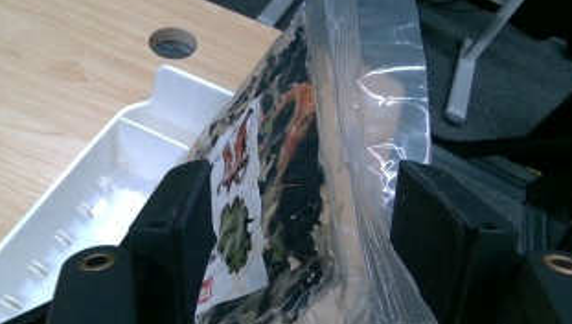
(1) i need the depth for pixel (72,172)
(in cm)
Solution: 25.9 cm
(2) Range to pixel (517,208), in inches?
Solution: 46.5 in
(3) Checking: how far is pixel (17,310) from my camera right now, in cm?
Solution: 24.5 cm
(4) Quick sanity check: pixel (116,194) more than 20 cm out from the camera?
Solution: yes
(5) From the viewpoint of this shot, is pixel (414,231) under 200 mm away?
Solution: yes
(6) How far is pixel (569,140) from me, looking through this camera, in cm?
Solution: 103.1 cm
